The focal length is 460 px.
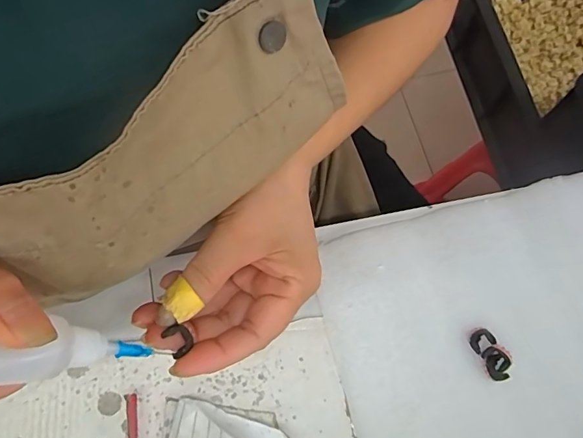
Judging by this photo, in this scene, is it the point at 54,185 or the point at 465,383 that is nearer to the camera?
the point at 54,185

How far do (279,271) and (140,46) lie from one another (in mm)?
122

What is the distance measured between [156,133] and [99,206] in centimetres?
3.8

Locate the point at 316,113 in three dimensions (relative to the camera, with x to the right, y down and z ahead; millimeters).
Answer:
(12, -54, 231)

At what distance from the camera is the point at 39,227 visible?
171mm

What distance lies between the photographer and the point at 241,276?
0.252m

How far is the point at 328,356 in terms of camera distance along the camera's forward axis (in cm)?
28.8

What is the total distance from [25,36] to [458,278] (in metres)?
0.274

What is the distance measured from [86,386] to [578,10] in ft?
2.755

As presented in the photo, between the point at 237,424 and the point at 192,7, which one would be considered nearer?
the point at 192,7

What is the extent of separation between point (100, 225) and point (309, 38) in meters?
0.118

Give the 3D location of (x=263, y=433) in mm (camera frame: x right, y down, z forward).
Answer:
(-17, 123, 266)

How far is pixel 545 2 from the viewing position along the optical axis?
725 millimetres

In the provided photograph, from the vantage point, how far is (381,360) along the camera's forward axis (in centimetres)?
28.7

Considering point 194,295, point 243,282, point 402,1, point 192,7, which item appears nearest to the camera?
point 192,7

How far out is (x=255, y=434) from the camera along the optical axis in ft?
0.874

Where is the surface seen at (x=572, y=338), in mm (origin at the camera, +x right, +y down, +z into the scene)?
(178, 75, 296)

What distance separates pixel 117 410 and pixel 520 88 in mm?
575

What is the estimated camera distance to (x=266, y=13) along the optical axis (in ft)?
0.597

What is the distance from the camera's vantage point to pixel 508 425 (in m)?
0.285

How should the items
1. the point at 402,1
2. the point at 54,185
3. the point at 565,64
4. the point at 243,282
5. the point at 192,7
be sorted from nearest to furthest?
the point at 54,185 < the point at 192,7 < the point at 243,282 < the point at 402,1 < the point at 565,64

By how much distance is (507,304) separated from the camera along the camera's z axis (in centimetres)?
30.0
